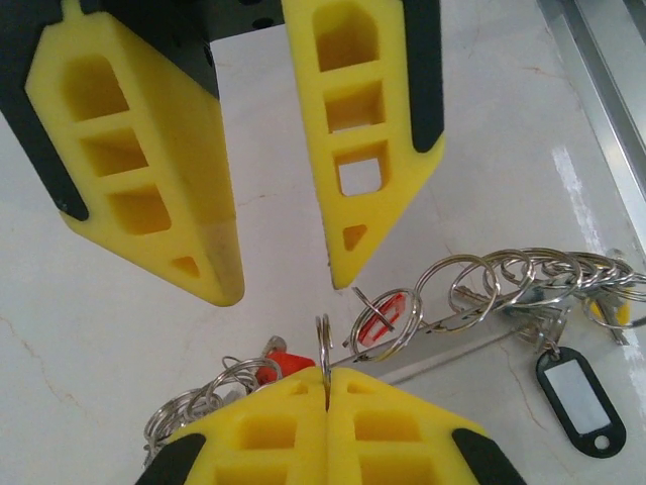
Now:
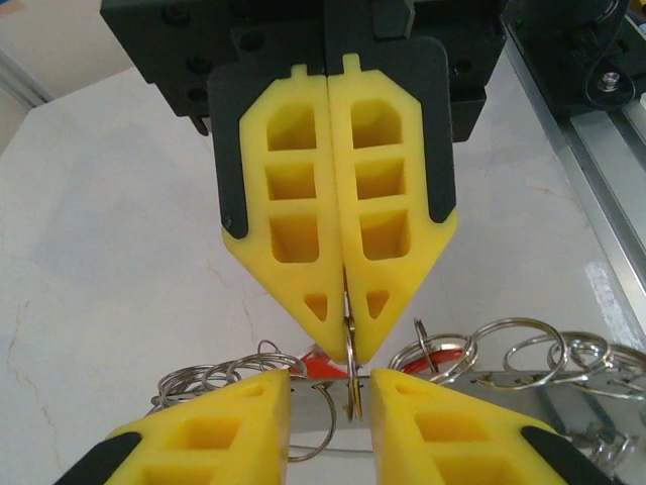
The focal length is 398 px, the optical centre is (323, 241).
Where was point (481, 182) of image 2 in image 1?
[466, 64]
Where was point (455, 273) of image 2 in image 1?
[440, 168]
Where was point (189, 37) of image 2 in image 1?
out of view
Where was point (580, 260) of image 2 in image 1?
[570, 144]
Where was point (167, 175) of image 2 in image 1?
hidden
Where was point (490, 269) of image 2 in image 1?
[476, 161]
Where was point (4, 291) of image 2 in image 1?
out of view
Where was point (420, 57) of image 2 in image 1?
moved
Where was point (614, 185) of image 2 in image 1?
[609, 58]
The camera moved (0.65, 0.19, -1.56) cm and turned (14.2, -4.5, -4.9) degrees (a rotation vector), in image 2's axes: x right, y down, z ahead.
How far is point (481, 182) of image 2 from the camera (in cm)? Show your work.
Same point in image 1: (466, 64)
Lens distortion: small
Without the rotation = (466, 64) rotated by (-14.2, 4.5, 4.9) degrees = (501, 182)
Disparity in x = 501 - 481 = 20 px
Pixels from centre = 501 - 323 = 178 px
Depth = (focal length * move right - pixels from centre * move ahead) / disparity = (398 * 0.65 - 178 * (-1.56)) / 20 = (258.7 - (-277.68)) / 20 = 536.38 / 20 = 26.8 cm
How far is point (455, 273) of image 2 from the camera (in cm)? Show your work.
Same point in image 1: (440, 168)
Lens distortion: small
Without the rotation = (440, 168) rotated by (-14.2, 4.5, 4.9) degrees = (475, 279)
Disparity in x = 475 - 455 = 20 px
Pixels from centre = 475 - 323 = 152 px
Depth = (focal length * move right - pixels from centre * move ahead) / disparity = (398 * 0.65 - 152 * (-1.56)) / 20 = (258.7 - (-237.12)) / 20 = 495.82 / 20 = 24.8 cm
